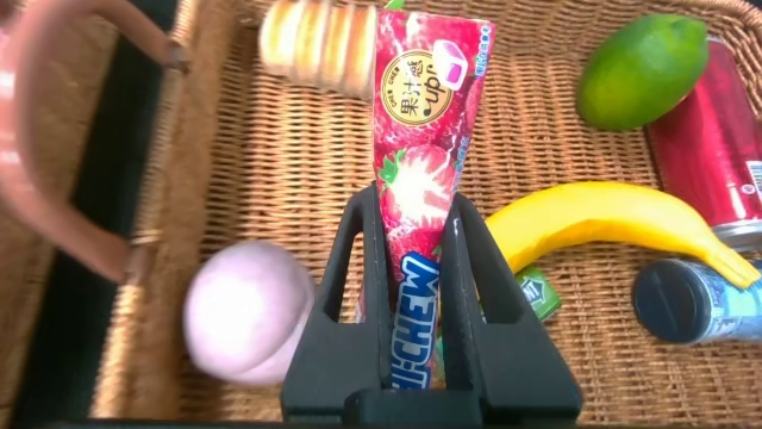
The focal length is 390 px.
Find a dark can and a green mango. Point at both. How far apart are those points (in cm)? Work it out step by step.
Dark can: at (698, 302), depth ≈ 20.8 cm
Green mango: at (644, 69), depth ≈ 23.8 cm
Offset across the image ≈ 13.8 cm
Depth offset = 23.8 - 20.8 = 3.0 cm
Straight-line distance = √(offset across the image² + depth offset²) = √(13.8² + 3.0²) = 14.1 cm
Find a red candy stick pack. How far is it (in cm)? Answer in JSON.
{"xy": [419, 142], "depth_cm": 9.9}
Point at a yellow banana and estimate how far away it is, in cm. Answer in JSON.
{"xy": [607, 221], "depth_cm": 22.6}
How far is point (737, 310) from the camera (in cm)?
20.7
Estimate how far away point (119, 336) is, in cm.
14.7
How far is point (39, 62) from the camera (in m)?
0.12
